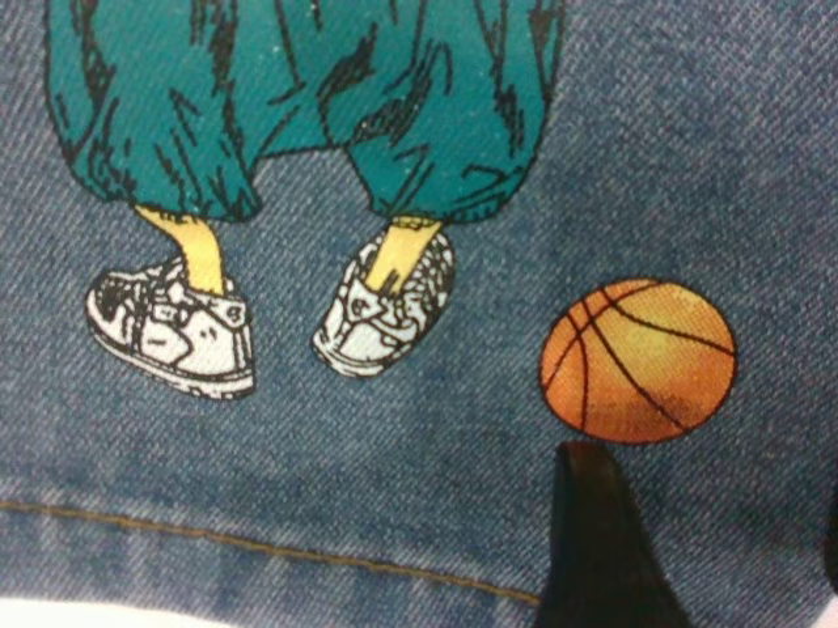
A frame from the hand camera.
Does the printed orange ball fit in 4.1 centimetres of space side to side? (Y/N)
Y.
